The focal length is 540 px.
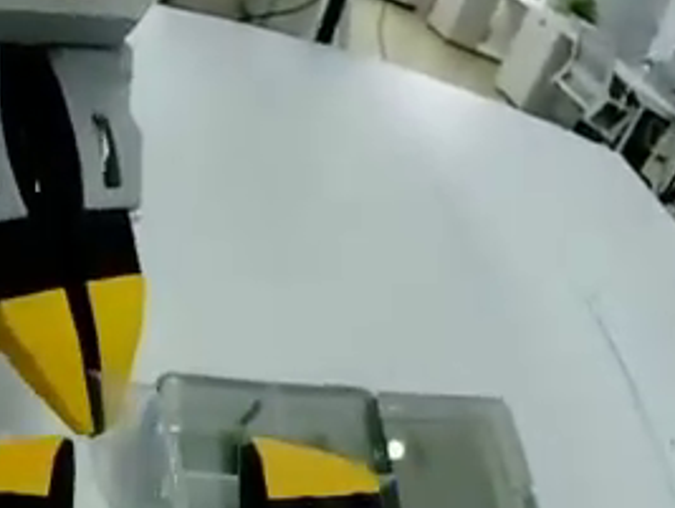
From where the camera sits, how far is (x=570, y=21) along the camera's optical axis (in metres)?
3.372

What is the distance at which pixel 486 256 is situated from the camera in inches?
20.78

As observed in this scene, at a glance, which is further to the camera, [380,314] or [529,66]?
[529,66]

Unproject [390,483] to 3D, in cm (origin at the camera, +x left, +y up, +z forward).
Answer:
(-3.2, -11.0, 24.5)

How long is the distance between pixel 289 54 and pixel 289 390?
562mm

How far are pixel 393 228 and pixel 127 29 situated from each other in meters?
0.361

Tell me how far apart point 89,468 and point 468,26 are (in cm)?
484.5

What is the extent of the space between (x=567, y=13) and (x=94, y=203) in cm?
440.0

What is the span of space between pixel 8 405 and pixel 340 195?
0.339m

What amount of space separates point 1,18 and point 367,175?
1.445ft

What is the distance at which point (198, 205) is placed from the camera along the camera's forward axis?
0.394 m

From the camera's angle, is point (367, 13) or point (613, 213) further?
point (367, 13)

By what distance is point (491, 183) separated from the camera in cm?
66.7

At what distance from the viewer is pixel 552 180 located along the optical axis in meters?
0.788

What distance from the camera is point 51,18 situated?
0.127 m

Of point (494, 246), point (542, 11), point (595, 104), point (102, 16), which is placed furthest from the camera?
point (542, 11)

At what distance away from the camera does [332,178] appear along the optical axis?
1.663 ft

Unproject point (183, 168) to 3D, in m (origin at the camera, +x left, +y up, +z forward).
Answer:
(0.125, 0.071, 0.420)

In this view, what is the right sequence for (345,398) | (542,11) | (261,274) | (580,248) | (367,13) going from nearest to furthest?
(345,398), (261,274), (580,248), (542,11), (367,13)

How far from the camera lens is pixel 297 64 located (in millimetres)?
690

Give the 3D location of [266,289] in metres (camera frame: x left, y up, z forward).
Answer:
(0.048, -0.024, 0.365)

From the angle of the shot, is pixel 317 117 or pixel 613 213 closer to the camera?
pixel 317 117

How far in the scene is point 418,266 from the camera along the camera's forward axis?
0.464 m
